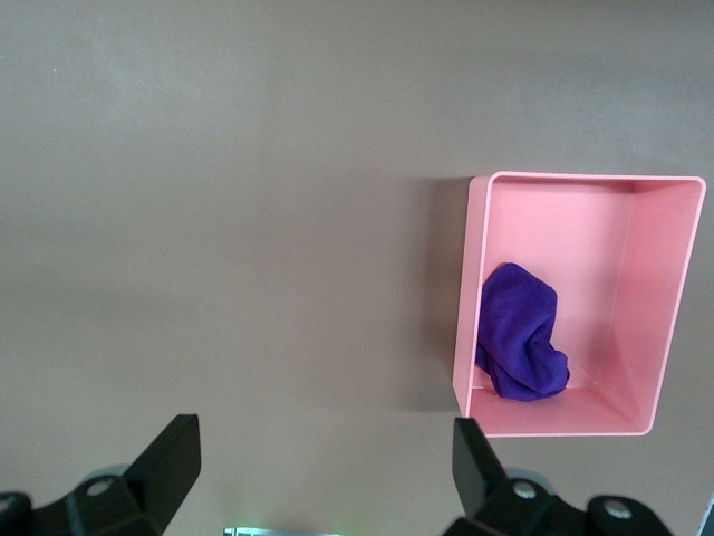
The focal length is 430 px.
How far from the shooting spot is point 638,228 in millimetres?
568

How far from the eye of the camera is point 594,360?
2.081ft

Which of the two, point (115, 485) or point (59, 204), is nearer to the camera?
point (115, 485)

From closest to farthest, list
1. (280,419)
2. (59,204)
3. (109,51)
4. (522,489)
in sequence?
1. (522,489)
2. (109,51)
3. (59,204)
4. (280,419)

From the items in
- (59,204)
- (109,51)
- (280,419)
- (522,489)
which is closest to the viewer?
(522,489)

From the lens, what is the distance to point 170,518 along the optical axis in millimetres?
128

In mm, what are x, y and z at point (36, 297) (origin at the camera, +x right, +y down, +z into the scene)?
(-433, 37, 572)

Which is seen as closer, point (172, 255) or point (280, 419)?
point (172, 255)

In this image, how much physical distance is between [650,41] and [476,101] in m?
0.222

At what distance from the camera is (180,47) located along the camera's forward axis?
50.1 centimetres

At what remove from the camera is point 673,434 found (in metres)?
0.672

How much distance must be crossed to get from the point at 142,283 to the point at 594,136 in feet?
2.034

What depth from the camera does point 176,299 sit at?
581 mm

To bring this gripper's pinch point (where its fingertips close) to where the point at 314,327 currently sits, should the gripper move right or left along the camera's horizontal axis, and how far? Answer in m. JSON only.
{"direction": "left", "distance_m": 0.053}

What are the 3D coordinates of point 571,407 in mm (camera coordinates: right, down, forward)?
(298, 193, 602)

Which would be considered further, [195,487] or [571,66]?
[195,487]

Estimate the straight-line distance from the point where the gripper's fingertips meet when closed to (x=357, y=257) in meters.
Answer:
0.420

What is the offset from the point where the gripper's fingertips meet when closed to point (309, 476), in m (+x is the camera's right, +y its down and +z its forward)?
(-0.067, 0.260, 0.501)

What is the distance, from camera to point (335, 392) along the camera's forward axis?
62.8 cm

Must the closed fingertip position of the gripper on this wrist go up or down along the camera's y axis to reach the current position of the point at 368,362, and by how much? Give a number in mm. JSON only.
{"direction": "down", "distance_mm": 73}

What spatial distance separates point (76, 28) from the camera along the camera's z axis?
492 millimetres

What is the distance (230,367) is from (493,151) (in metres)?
0.462

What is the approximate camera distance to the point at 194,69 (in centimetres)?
50.7

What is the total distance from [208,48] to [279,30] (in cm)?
8.6

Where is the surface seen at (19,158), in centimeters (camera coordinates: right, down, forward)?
(-41.8, -13.7, 52.5)

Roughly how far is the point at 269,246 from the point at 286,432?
284mm

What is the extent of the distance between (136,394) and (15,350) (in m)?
0.172
